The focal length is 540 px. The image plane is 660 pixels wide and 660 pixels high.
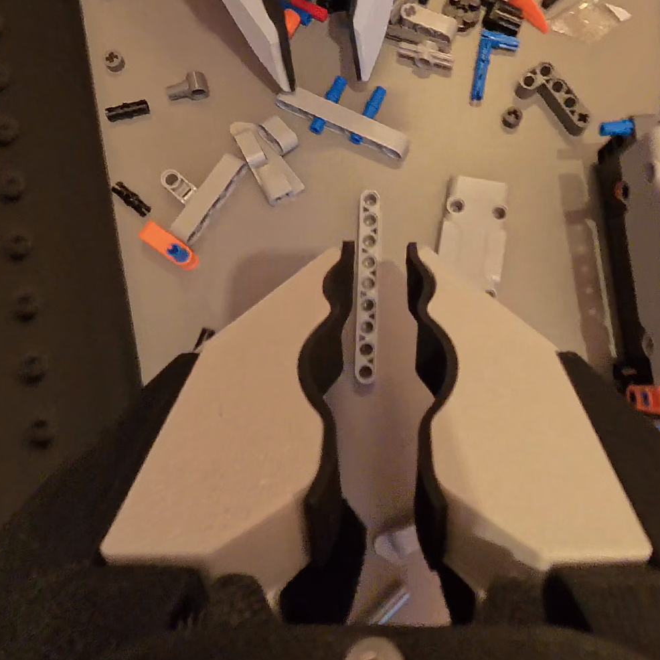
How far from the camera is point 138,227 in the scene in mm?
216

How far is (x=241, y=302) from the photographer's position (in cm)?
20.8

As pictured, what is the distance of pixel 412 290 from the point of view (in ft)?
0.421

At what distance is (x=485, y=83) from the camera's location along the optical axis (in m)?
0.208

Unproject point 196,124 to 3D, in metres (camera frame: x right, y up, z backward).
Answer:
(-0.052, 0.084, -0.218)

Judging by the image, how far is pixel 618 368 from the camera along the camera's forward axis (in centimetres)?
17.7

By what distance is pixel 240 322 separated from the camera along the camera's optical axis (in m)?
0.103

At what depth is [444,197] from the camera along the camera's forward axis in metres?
0.205

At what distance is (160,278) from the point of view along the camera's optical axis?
212mm

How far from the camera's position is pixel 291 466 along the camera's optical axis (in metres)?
0.076
